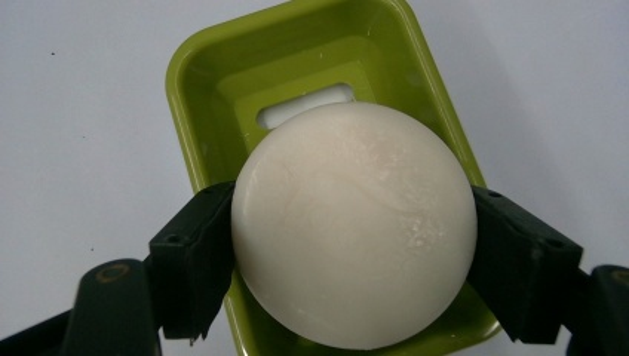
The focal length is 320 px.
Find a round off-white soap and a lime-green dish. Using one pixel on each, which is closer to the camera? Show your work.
Round off-white soap: pixel (355, 211), depth ≈ 7.3 cm
Lime-green dish: pixel (309, 45), depth ≈ 12.8 cm
Depths: 7.3 < 12.8
Closer to the camera: round off-white soap
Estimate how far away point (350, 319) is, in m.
0.075
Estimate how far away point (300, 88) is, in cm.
13.6
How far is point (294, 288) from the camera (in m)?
0.076
